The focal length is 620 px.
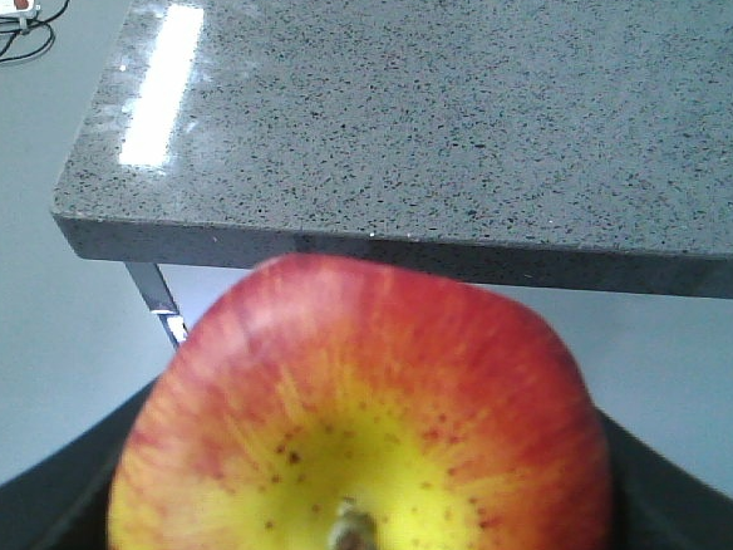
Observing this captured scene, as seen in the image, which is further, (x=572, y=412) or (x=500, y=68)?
(x=500, y=68)

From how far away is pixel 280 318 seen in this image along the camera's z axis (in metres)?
0.081

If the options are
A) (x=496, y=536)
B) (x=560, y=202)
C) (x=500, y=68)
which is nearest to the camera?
(x=496, y=536)

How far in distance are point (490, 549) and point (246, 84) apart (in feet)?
1.095

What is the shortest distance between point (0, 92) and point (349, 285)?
1784 mm

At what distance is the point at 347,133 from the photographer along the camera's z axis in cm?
34.3

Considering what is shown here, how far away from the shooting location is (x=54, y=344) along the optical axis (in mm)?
1196

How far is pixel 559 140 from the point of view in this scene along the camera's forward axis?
34.7 centimetres

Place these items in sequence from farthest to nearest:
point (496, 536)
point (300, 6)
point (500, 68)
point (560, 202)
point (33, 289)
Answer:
point (33, 289) → point (300, 6) → point (500, 68) → point (560, 202) → point (496, 536)

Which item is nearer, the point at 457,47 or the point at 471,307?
the point at 471,307

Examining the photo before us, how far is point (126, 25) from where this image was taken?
1.260 feet

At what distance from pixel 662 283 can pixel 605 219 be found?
46 mm

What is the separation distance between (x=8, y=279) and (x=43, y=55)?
0.699 m

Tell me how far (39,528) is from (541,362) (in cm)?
6.2

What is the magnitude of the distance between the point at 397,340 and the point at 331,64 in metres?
0.325

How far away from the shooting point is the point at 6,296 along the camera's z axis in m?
1.245

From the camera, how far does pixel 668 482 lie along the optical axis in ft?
0.262

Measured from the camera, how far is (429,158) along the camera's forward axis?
1.100 feet

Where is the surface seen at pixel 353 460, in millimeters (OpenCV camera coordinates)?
(-2, 23, 77)

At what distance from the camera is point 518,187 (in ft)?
1.073

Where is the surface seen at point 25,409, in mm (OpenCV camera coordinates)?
(-614, 243, 1124)

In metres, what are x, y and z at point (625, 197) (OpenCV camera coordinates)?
(0.136, -0.041, 0.326)
